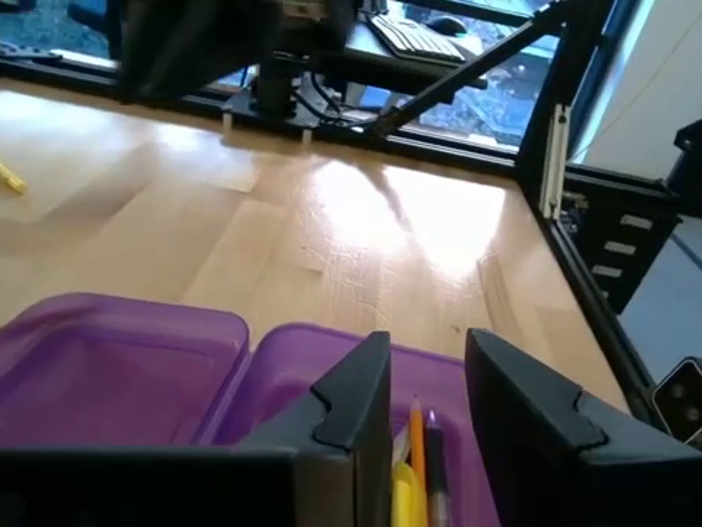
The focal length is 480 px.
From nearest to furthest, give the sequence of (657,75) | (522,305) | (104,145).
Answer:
(522,305) < (104,145) < (657,75)

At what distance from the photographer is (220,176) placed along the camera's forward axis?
20.78 inches

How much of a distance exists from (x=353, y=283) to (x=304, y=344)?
11.7 cm

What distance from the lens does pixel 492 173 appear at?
2.230ft

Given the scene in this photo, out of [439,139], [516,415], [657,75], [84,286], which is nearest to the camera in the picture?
[516,415]

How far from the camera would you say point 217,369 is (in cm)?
30.2

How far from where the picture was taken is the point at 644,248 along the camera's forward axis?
0.697 m

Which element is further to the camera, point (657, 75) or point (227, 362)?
point (657, 75)

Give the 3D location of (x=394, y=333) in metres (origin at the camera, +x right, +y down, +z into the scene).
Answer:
(0.033, 0.053, 0.361)

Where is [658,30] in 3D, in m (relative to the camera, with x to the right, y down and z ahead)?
(1.800, -1.364, 2.677)

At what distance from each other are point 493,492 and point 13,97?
73.2 cm

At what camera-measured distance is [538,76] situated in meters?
0.616

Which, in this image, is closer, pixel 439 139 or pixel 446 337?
pixel 446 337

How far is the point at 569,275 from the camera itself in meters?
0.478

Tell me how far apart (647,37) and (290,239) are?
125.15 inches

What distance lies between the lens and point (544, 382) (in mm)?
75

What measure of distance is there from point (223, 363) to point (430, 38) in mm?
978

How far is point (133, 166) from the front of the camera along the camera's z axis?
0.512 metres

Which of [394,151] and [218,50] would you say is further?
[394,151]

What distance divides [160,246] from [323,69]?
0.651 meters

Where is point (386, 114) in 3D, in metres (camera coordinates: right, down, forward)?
(0.050, -0.204, 0.651)

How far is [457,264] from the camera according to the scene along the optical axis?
460 mm

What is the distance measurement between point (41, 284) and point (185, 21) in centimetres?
20.8
